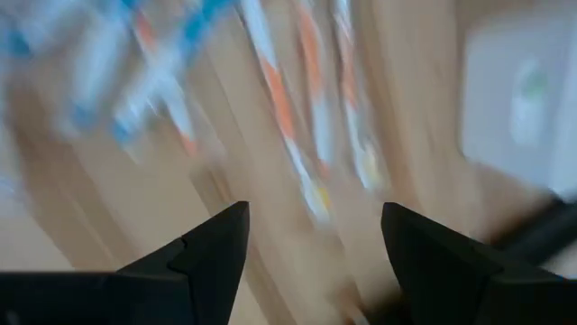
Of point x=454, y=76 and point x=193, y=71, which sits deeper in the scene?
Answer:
That would be point x=454, y=76.
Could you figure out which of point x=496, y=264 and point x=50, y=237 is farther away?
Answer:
Farther: point x=50, y=237
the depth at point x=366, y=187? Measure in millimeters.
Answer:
Approximately 248 mm.
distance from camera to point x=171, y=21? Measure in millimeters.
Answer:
161 mm, roughly.
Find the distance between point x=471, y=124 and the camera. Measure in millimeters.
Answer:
I'd estimate 257 mm.
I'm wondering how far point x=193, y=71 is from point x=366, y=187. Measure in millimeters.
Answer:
Just about 161 mm.
